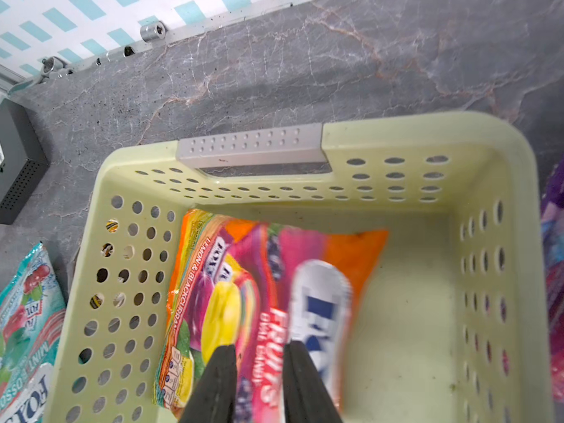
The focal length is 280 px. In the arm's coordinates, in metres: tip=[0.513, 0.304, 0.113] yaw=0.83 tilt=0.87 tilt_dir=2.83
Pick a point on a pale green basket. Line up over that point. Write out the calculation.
Pale green basket: pixel (447, 391)
Going straight down, the gripper lands at: (326, 337)
Error right in the picture ≈ 0.061 m
Error up in the picture ≈ -0.021 m
Picture right, in the arm's axes = (cos(yaw), sin(yaw)) = (cos(0.83), sin(0.83)) = (0.675, 0.738)
Picture up, in the arm's axes = (-sin(yaw), cos(yaw)) = (-0.738, 0.675)
Move = error right * picture right + error up * picture up = 0.061 * (0.675, 0.738) + (-0.021) * (-0.738, 0.675) = (0.057, 0.031) m
Goal = tip + move = (0.513, 0.304) + (0.057, 0.031) = (0.570, 0.335) m
Length of the move = sqrt(0.057^2 + 0.031^2) = 0.065 m
Already lined up (within 0.02 m)? 0.065 >= 0.02, so no
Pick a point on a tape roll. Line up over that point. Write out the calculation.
Tape roll: pixel (152, 32)
Going straight down, the gripper lands at: (326, 337)
Error right in the picture ≈ -0.193 m
Error up in the picture ≈ 0.315 m
Picture right, in the arm's axes = (cos(yaw), sin(yaw)) = (cos(0.83), sin(0.83)) = (0.675, 0.738)
Picture up, in the arm's axes = (-sin(yaw), cos(yaw)) = (-0.738, 0.675)
Move = error right * picture right + error up * picture up = -0.193 * (0.675, 0.738) + 0.315 * (-0.738, 0.675) = (-0.363, 0.070) m
Goal = tip + move = (0.513, 0.304) + (-0.363, 0.070) = (0.150, 0.374) m
Length of the move = sqrt((-0.363)^2 + 0.070^2) = 0.370 m
Already lined up (within 0.02 m)? 0.370 >= 0.02, so no
